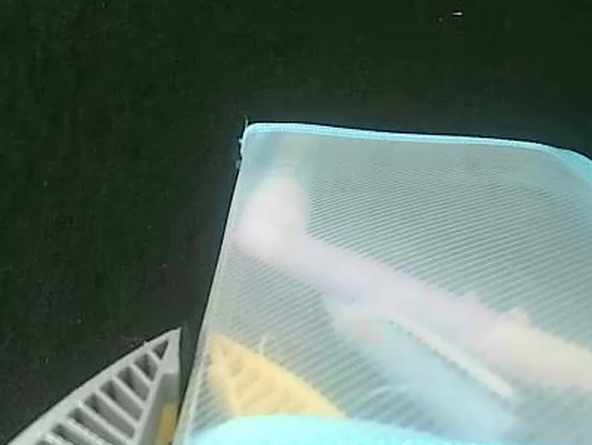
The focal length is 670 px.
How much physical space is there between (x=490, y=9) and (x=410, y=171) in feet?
0.238

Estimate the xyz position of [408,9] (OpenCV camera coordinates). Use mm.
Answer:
(43, -81, 265)

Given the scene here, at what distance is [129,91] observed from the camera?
0.821 ft

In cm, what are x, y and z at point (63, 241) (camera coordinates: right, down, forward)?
(-8.4, 0.7, 23.8)

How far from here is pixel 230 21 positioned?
0.847ft

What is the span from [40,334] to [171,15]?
0.127 m

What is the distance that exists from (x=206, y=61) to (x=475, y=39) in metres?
0.102

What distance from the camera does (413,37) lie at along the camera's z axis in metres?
0.262

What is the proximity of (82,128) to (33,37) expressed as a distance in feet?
0.131

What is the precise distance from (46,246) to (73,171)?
0.096 feet

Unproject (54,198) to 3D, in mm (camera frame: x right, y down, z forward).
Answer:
(-88, -9, 241)

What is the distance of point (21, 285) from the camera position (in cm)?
23.4

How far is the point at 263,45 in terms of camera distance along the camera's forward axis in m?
0.257

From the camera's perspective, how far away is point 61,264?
0.776 feet

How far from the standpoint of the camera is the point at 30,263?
23.6 centimetres

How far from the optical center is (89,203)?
0.241 m

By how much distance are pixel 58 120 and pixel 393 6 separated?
0.133 meters

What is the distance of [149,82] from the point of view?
251mm
